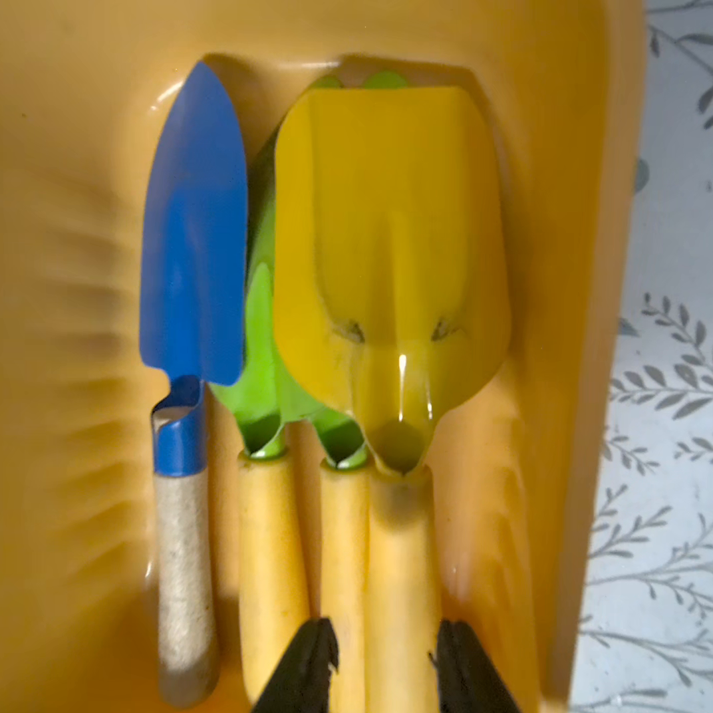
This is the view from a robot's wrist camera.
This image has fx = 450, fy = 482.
If the gripper moves 100 mm in the direction it points, is it still short of the yellow plastic toy shovel at (392, 302), or not? -> No.
how far is the yellow plastic toy shovel at (392, 302) off the gripper line vertically in the hand cam
[millimeters] -> Up 58 mm.
